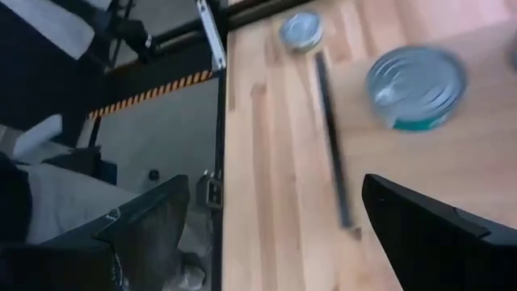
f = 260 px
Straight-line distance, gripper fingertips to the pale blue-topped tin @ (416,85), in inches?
8.7in
